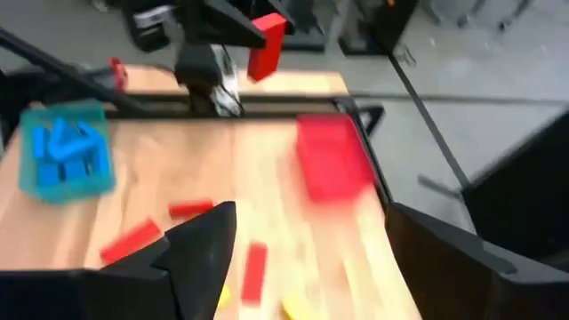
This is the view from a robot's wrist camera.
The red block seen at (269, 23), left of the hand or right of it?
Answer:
left
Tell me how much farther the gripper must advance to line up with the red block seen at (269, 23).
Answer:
approx. 17.3 cm
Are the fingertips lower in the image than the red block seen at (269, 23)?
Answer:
yes
